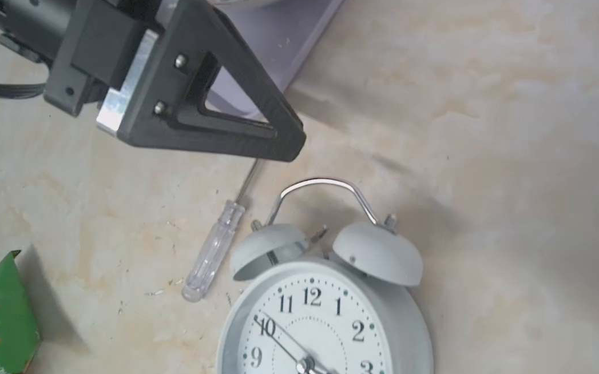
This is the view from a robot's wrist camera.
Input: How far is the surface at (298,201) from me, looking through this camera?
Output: 27.0 cm
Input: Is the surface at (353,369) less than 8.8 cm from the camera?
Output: no
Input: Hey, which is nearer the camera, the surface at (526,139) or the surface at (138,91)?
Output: the surface at (138,91)
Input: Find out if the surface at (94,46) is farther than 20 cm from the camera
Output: no
